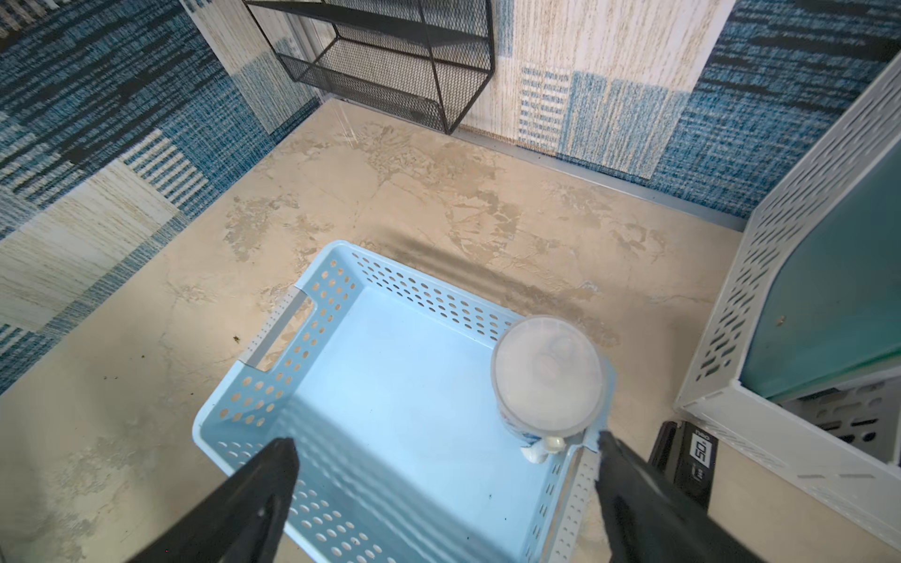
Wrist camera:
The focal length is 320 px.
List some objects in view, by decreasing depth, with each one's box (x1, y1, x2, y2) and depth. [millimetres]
1. light blue plastic basket: [193, 241, 612, 563], 357 mm
2. black box: [663, 421, 718, 510], 239 mm
3. white lidded container: [492, 315, 611, 463], 183 mm

